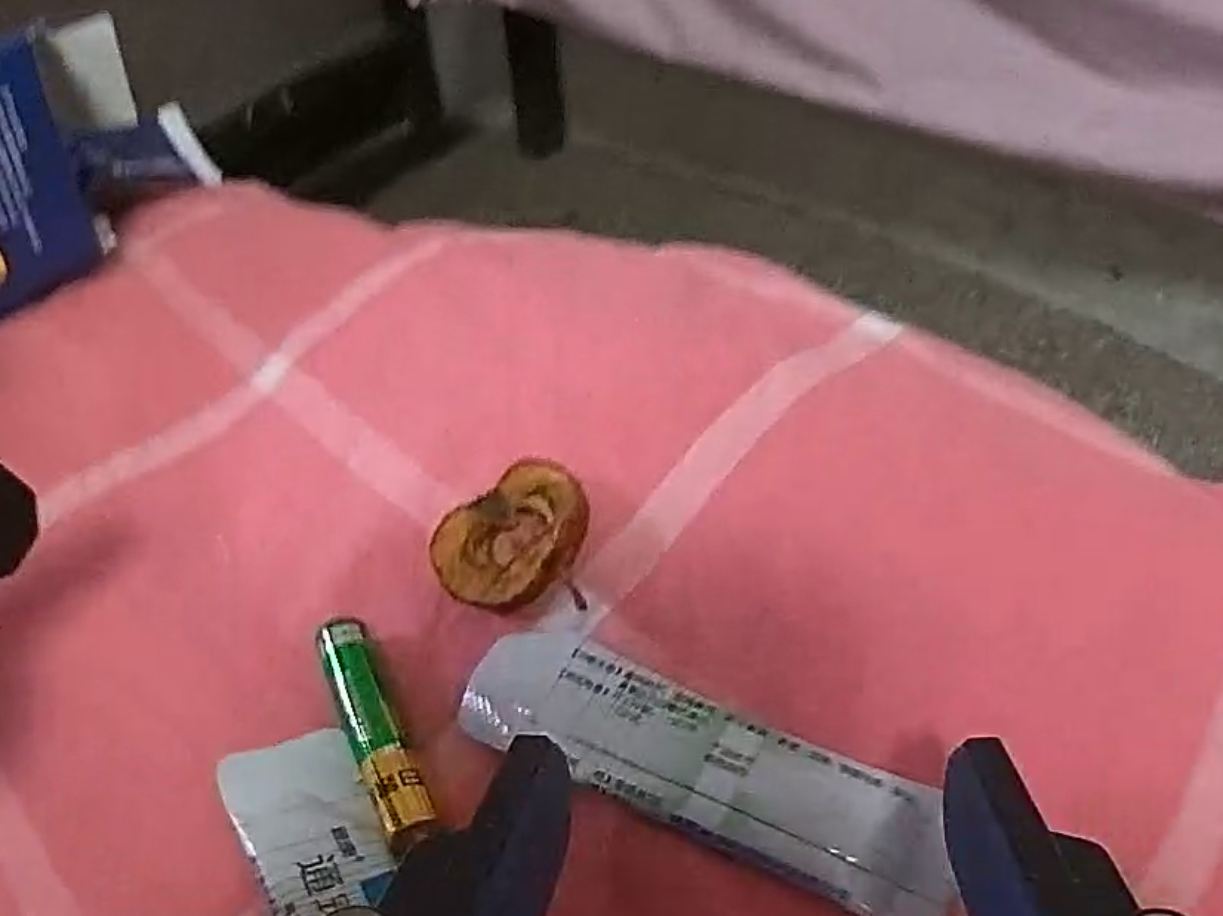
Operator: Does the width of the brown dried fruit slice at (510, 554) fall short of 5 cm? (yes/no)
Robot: yes
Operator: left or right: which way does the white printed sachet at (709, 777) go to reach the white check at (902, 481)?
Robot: right
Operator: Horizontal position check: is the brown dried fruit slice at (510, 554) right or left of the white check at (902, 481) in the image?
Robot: left
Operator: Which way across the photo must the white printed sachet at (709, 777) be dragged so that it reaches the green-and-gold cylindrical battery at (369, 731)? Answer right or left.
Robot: left
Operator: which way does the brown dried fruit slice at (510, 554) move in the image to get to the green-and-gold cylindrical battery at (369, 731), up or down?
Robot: down
